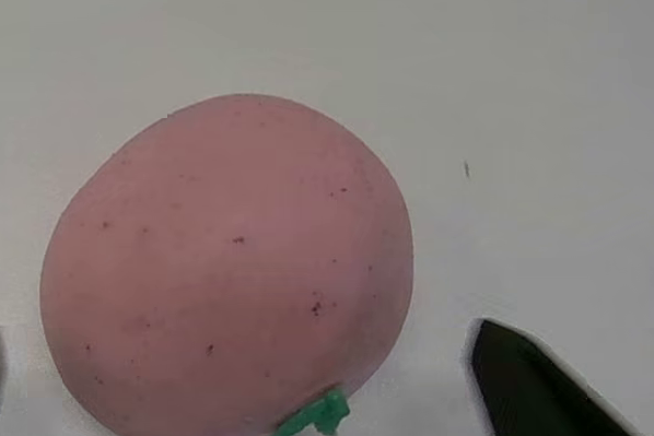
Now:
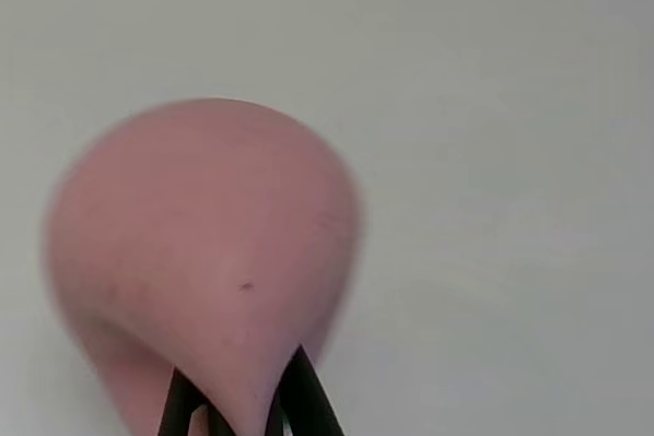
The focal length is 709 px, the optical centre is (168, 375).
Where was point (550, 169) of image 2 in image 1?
out of view
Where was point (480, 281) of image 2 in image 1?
[616, 212]
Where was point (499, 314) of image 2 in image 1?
[636, 254]
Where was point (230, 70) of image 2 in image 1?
out of view
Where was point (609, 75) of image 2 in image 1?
out of view
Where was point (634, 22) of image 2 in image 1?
out of view
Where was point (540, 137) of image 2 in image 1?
out of view
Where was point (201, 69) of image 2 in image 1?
out of view
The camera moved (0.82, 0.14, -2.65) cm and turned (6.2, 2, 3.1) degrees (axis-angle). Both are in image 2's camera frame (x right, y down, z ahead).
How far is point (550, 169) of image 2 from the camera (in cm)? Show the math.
Same point in image 1: out of view, so can't triangulate
Estimated depth ≈ 19.7 cm
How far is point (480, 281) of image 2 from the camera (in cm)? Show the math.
Same point in image 1: (616, 212)
Lens distortion: small
With the camera's turn undone = (616, 212) rotated by (-6.2, -2, -3.1) degrees = (567, 271)
Shift in x = 567 - 480 = 87 px
Pixels from centre = 567 - 168 = 399 px
Depth = (focal length × move right - pixels from centre × move ahead) / shift = (709 × 0.82 - 399 × (-2.65)) / 87 = (581.38 - (-1057.35)) / 87 = 1638.73 / 87 = 18.8 cm
